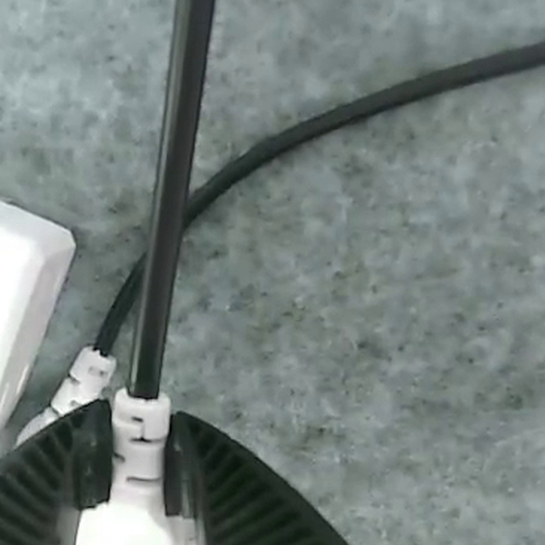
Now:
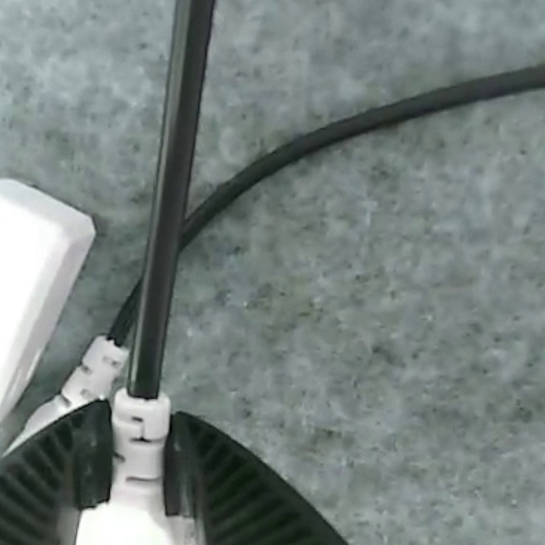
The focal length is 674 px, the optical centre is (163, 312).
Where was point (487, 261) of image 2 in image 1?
[466, 250]
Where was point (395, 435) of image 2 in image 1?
[386, 429]
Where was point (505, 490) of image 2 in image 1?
[501, 479]
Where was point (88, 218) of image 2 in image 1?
[68, 231]
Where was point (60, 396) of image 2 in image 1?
[50, 409]
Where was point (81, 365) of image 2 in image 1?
[69, 377]
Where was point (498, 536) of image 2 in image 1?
[497, 525]
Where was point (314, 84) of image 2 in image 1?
[280, 85]
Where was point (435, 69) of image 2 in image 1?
[400, 62]
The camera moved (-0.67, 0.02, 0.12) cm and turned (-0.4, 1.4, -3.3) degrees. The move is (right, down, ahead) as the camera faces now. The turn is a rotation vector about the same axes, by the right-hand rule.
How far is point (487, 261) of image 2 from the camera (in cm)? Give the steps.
In image 1: (466, 250)
Lens distortion: small
Without the rotation = (466, 250) rotated by (0.4, -1.4, 3.3) degrees = (450, 263)
Disparity in x = 450 - 487 = -37 px
Pixels from centre = 450 - 163 = 287 px
Depth = (focal length * move right - pixels from centre * move ahead) / disparity = (674 * (-0.67) - 287 * 0.12) / (-37) = (-451.58 - 34.44) / (-37) = -486.02 / (-37) = 13.1 cm
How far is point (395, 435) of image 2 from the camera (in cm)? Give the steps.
In image 1: (386, 429)
Lens distortion: small
Without the rotation = (386, 429) rotated by (0.4, -1.4, 3.3) degrees = (361, 435)
Disparity in x = 361 - 395 = -34 px
Pixels from centre = 361 - 163 = 198 px
Depth = (focal length * move right - pixels from centre * move ahead) / disparity = (674 * (-0.67) - 198 * 0.12) / (-34) = (-451.58 - 23.76) / (-34) = -475.34 / (-34) = 14.0 cm
